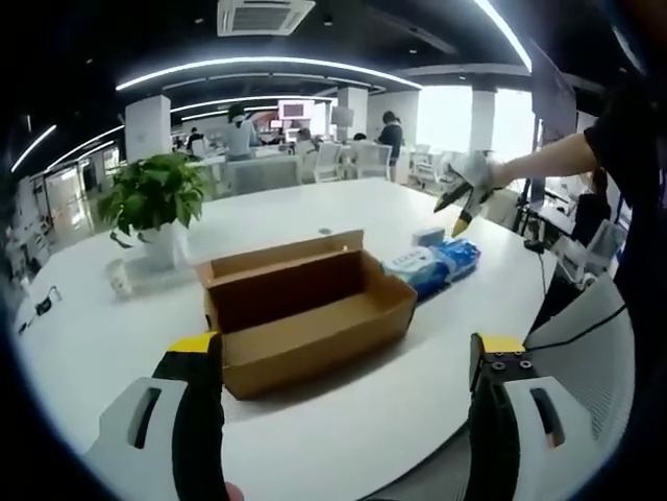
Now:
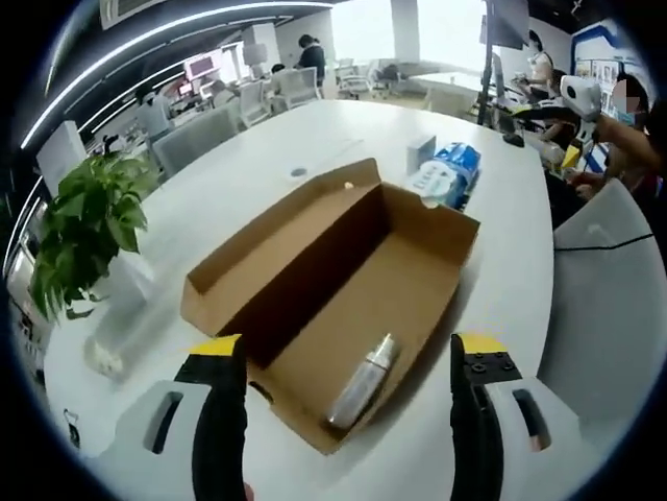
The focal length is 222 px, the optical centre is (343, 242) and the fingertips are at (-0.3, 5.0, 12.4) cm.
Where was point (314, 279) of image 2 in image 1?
[286, 293]
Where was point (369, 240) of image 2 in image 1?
[342, 290]
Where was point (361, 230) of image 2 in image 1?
[334, 277]
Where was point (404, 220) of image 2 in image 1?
[371, 283]
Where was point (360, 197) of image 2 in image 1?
[338, 253]
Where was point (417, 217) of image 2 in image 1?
[378, 282]
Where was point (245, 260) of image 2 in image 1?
[253, 270]
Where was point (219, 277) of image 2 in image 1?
[230, 273]
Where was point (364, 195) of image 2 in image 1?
[342, 253]
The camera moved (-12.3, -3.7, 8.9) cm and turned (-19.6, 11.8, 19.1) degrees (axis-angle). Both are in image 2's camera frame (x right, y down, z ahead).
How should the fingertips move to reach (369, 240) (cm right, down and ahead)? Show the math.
Same point in image 1: (342, 290)
Lens distortion: small
Without the rotation = (342, 290) rotated by (19.6, -11.8, -19.1) degrees = (300, 220)
Disparity in x = 300 - 369 = -69 px
Pixels from centre = 300 - 343 = -43 px
Depth = (focal length * move right - pixels from centre * move ahead) / disparity = (222 * (-12.3) - (-43) * 8.9) / (-69) = (-2730.6 - (-382.7)) / (-69) = -2347.9 / (-69) = 34.0 cm
Right of the camera = (x - centre x) * depth / focal length = (369 - 343) * 34.0 / 222 = 4.0 cm
Down from the camera = (y - centre y) * depth / focal length = (240 - 242) * 34.0 / 222 = -0.3 cm
From the fingertips = (right, down, depth) - fingertips = (4.0, -0.3, 34.0) - (-0.3, 5.0, 12.4) = (4.3, -5.3, 21.6) cm
Between the fingers? no
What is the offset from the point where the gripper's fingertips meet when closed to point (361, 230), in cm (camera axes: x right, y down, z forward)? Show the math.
Same point in image 1: (334, 277)
Lens distortion: small
Without the rotation = (334, 277) rotated by (19.6, -11.8, -19.1) degrees = (287, 210)
Disparity in x = 287 - 361 = -74 px
Pixels from centre = 287 - 343 = -56 px
Depth = (focal length * move right - pixels from centre * move ahead) / disparity = (222 * (-12.3) - (-56) * 8.9) / (-74) = (-2730.6 - (-498.4)) / (-74) = -2232.2 / (-74) = 30.2 cm
Right of the camera = (x - centre x) * depth / focal length = (361 - 343) * 30.2 / 222 = 2.4 cm
Down from the camera = (y - centre y) * depth / focal length = (230 - 242) * 30.2 / 222 = -1.6 cm
From the fingertips = (right, down, depth) - fingertips = (2.4, -1.6, 30.2) - (-0.3, 5.0, 12.4) = (2.7, -6.6, 17.8) cm
Between the fingers? no
